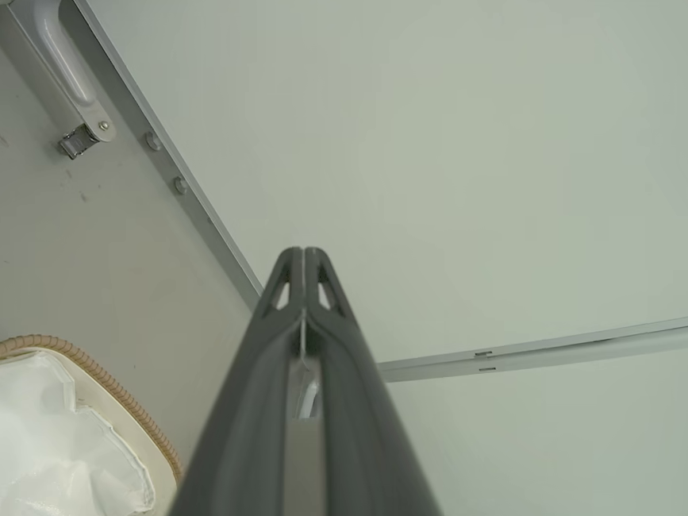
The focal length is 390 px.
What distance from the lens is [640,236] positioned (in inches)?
26.61

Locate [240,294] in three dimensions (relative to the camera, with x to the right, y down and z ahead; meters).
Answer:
(-0.237, 0.085, 0.880)

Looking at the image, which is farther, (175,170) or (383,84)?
(175,170)

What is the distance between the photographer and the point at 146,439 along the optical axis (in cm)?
41.4

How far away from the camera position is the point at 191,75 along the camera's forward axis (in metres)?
0.58

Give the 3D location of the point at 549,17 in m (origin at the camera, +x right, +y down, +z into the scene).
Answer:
(0.259, -0.303, 0.498)

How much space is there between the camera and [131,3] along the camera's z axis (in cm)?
51.6

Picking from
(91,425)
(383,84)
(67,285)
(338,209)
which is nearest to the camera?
(91,425)

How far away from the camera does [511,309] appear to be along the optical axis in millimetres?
803

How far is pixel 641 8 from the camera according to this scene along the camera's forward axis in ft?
1.58

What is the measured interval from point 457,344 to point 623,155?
0.46 metres

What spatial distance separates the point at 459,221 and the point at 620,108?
0.869ft

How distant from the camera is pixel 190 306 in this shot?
0.72 m

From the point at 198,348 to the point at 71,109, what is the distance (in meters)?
0.46

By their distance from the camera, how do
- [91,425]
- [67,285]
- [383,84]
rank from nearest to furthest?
[91,425]
[67,285]
[383,84]

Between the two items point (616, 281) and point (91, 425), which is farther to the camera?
point (616, 281)

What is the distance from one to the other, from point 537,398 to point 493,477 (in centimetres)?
37.1

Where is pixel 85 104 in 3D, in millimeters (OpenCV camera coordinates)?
(-361, -217, 488)

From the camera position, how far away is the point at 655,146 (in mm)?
582

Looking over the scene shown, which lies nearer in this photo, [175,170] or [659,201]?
[659,201]

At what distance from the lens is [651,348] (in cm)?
82.5

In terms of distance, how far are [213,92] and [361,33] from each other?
0.25 metres

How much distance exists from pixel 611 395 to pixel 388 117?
2.596 feet
